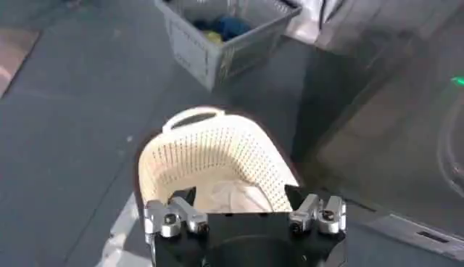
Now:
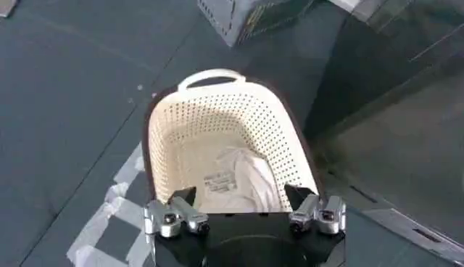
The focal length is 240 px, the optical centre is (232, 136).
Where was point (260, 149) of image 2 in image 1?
[252, 178]
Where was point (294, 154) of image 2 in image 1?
[283, 175]
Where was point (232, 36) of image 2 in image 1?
[210, 80]
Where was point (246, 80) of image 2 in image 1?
[226, 113]
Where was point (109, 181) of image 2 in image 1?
[105, 236]
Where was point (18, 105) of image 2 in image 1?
[10, 173]
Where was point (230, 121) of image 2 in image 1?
[218, 156]
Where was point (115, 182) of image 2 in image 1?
[112, 235]
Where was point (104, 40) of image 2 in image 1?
[91, 101]
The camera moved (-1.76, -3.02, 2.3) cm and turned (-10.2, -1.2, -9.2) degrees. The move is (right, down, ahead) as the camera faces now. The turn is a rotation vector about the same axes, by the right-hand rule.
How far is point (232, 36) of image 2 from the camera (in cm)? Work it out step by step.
Match in image 1: (210, 80)
Lens distortion: small
Without the rotation = (210, 80) rotated by (10.2, 1.2, 9.2) degrees = (227, 30)
Disparity in y = 30 - 36 = -6 px, too small to triangulate
Depth ≈ 81.2 cm
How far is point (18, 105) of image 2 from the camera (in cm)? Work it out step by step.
Match in image 1: (10, 173)
Lens distortion: small
Without the rotation = (10, 173) rotated by (10.2, 1.2, 9.2) degrees = (19, 95)
Disparity in y = 95 - 105 = -10 px
Pixels from centre = 95 - 136 = -41 px
Depth = (focal length * move down - pixels from centre * move ahead) / disparity = (240 * (-3.02) - (-41) * 2.3) / (-10) = (-724.8 - (-94.3)) / (-10) = -630.5 / (-10) = 63.0 cm
